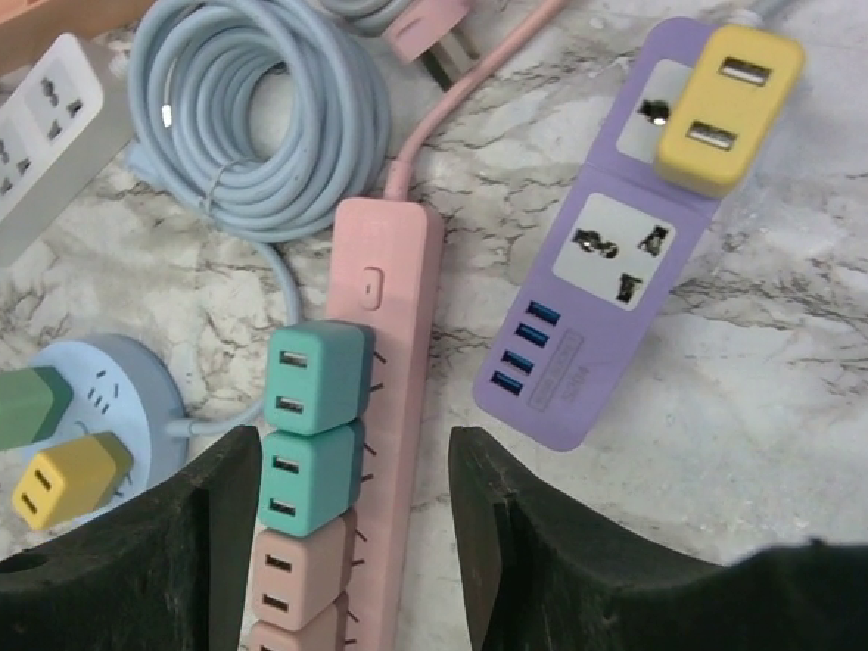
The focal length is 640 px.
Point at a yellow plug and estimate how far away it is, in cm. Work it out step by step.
Pixel: (730, 89)
Endpoints: (686, 87), (768, 130)
Span in pixels = √((768 − 686)² + (130 − 87)²) = 93 px
Actual span ≈ 2.5 cm
Depth = focal length × actual span ÷ span in pixels = 640 × 2.5 ÷ 93 = 17.2 cm
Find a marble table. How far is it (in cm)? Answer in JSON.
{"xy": [818, 383], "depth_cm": 23.8}
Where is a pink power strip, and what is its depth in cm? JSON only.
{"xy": [388, 295], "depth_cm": 27.4}
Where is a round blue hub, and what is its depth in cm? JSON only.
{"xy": [126, 386], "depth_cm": 34.0}
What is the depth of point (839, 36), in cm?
22.2
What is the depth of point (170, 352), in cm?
36.3
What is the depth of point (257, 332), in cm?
33.7
